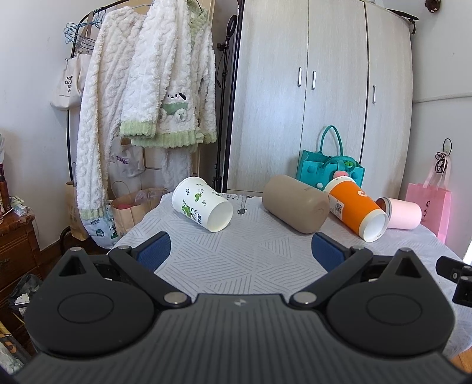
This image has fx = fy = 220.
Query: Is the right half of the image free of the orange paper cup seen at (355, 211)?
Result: No.
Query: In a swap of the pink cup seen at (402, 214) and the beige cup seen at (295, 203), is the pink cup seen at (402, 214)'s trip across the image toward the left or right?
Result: Left.
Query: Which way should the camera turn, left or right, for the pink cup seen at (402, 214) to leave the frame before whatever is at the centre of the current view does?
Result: Left.
